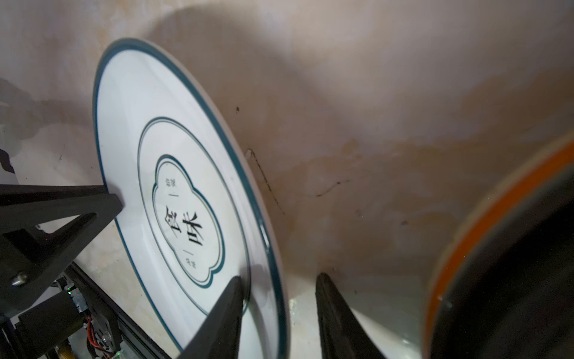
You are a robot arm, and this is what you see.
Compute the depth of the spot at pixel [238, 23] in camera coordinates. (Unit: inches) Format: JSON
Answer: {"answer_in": 3.4}
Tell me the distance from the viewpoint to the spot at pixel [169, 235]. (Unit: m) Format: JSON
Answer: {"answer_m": 0.147}
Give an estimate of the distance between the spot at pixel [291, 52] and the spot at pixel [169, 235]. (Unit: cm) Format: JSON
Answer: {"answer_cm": 13.9}
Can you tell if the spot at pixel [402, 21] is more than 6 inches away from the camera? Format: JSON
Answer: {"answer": false}
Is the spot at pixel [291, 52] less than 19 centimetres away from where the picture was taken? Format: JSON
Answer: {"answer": true}
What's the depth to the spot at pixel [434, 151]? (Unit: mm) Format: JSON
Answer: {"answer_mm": 64}
